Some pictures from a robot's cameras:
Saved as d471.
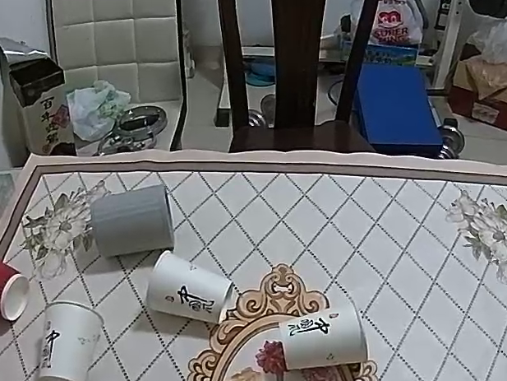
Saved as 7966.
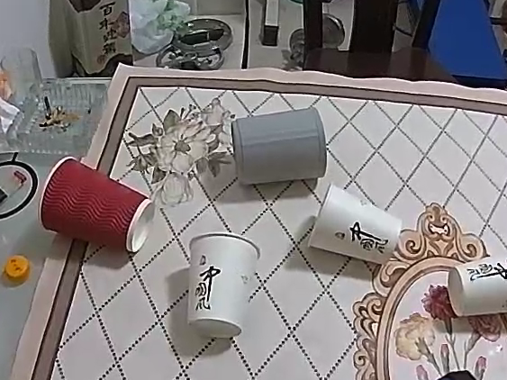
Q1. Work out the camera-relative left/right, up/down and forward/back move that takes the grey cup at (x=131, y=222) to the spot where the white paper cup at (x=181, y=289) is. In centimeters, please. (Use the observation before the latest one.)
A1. Right 8.2 centimeters, then down 8.1 centimeters, then back 4.7 centimeters.

